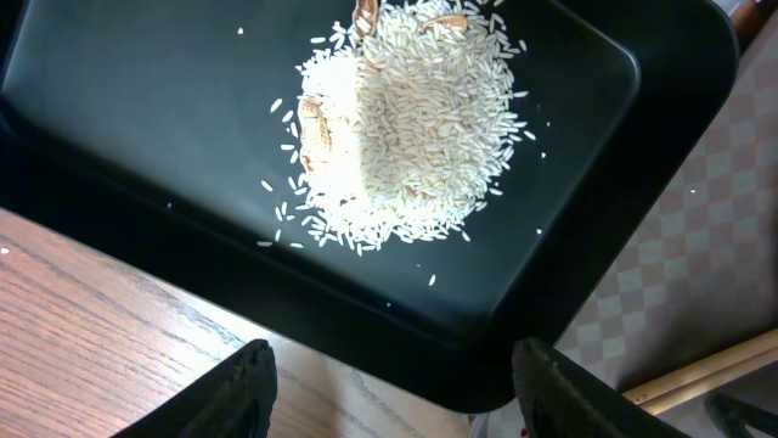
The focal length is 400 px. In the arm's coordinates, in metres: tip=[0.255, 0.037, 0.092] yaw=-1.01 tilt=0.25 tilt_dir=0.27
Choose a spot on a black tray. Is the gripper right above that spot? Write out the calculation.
Black tray: pixel (92, 186)
Spot straight below the gripper: (375, 244)
Error right in the image ≈ -0.126 m
Error up in the image ≈ 0.030 m
Image right, in the arm's axes = (cos(yaw), sin(yaw)) = (cos(-1.01), sin(-1.01)) = (0.532, -0.847)
Image up, in the arm's axes = (-sin(yaw), cos(yaw)) = (0.847, 0.532)
Move = error right × image right + error up × image up = -0.126 × (0.532, -0.847) + 0.030 × (0.847, 0.532) = (-0.042, 0.123) m
Target = tip + move = (0.255, 0.037) + (-0.042, 0.123) = (0.213, 0.160) m
Length of the move = √((-0.042)² + 0.123²) = 0.130 m
Lined up (within 0.02 m)? 0.130 ≥ 0.02, so no
